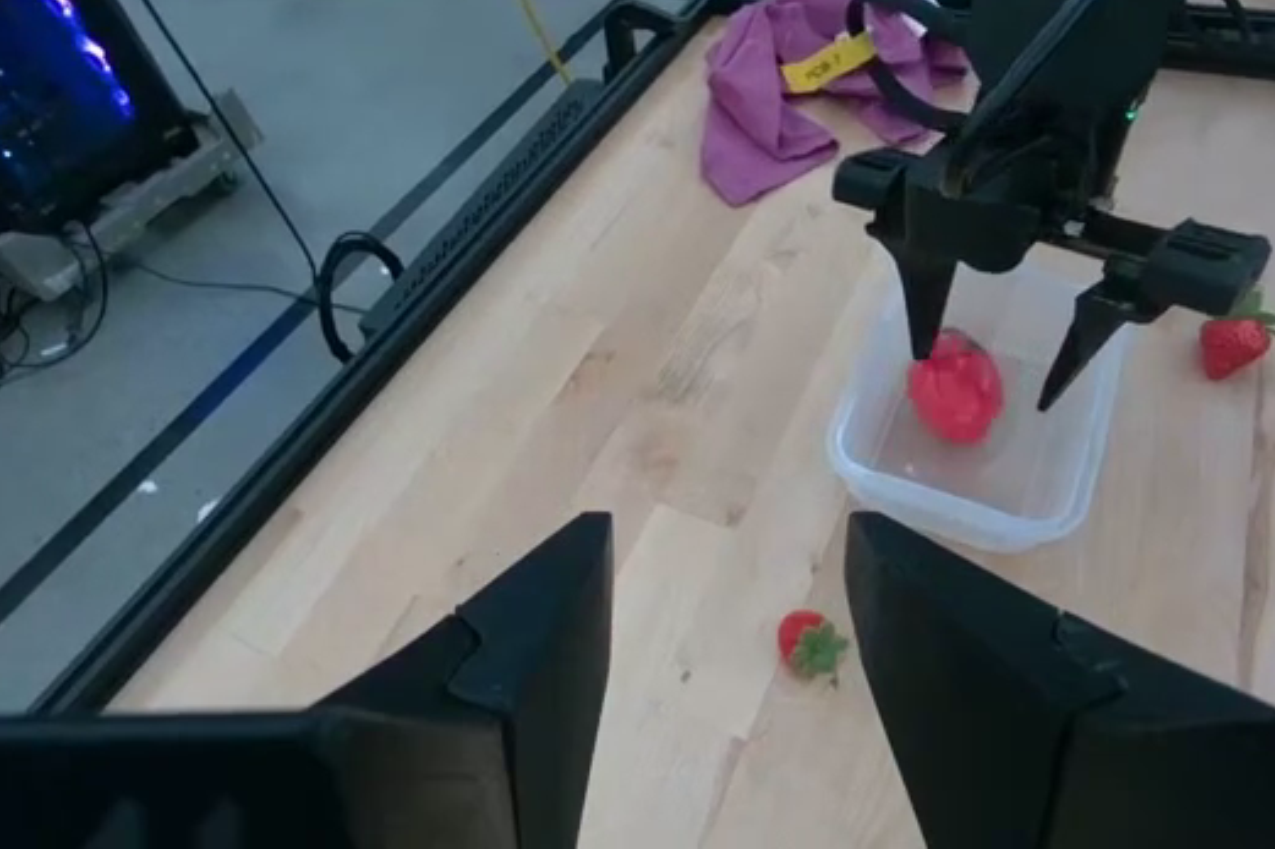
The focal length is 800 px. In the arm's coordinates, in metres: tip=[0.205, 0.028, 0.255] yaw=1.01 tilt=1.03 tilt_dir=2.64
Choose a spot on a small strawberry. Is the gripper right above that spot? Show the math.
Small strawberry: pixel (808, 642)
Where the gripper would land: below the picture
Gap right in the picture: about 0.032 m
Gap up in the picture: about 0.093 m
Picture right, in the arm's axes = (cos(yaw), sin(yaw)) = (cos(1.01), sin(1.01)) = (0.532, 0.847)
Picture up, in the arm's axes = (-sin(yaw), cos(yaw)) = (-0.847, 0.532)
Move = gap right * picture right + gap up * picture up = 0.032 * (0.532, 0.847) + 0.093 * (-0.847, 0.532) = (-0.062, 0.077) m
Target = tip + move = (0.205, 0.028) + (-0.062, 0.077) = (0.143, 0.105) m
Distance to move = sqrt((-0.062)^2 + 0.077^2) = 0.099 m
Lined up (within 0.02 m)? 0.099 >= 0.02, so no
